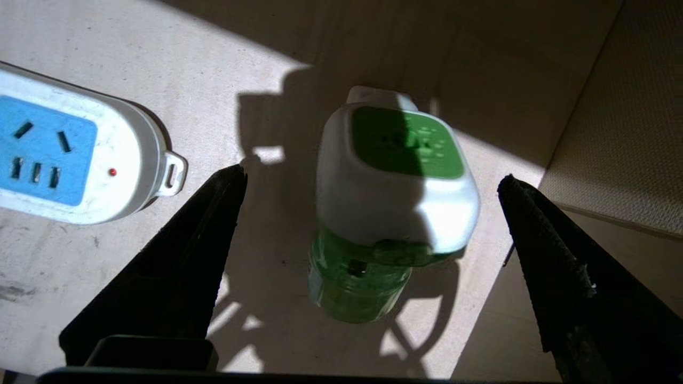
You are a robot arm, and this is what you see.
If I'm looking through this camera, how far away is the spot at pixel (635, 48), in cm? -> 16.1
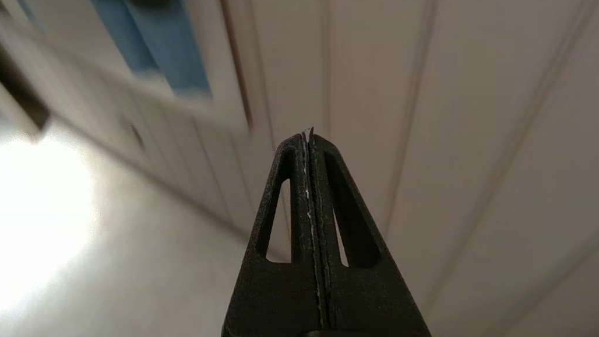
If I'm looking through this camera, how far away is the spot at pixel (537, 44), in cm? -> 32.0
